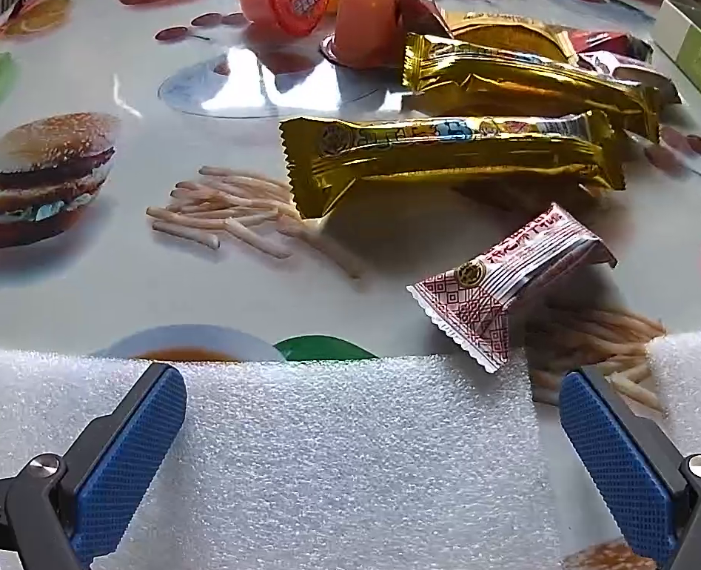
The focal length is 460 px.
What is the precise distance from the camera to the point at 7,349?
0.12m

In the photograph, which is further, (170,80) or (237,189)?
(170,80)

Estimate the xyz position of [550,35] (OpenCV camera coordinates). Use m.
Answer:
(0.111, -0.137, 0.207)

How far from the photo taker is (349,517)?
10.3 cm

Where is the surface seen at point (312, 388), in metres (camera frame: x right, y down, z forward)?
(-0.010, 0.028, 0.121)

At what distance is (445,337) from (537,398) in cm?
3.4

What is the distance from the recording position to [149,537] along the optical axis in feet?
0.32

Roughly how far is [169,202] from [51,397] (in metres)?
0.08

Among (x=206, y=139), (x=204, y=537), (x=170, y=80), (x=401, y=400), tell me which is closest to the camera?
(x=204, y=537)

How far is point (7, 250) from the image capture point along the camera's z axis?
0.15m

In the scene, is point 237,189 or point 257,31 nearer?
point 237,189

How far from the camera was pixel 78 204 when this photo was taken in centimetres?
16.0

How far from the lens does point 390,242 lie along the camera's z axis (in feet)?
0.50

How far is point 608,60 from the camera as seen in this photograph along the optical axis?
19.4 centimetres

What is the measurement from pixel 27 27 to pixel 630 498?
442 millimetres

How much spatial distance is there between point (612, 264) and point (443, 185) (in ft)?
0.23

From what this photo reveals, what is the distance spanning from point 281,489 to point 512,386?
0.225ft

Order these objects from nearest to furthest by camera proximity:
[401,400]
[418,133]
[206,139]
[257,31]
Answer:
[401,400], [418,133], [206,139], [257,31]

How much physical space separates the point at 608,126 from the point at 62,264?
0.23 meters

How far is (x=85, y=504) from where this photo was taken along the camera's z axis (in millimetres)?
62

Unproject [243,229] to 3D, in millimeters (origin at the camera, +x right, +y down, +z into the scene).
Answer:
(-37, -19, 154)

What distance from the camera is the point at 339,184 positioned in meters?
0.15

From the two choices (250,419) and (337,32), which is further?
(337,32)
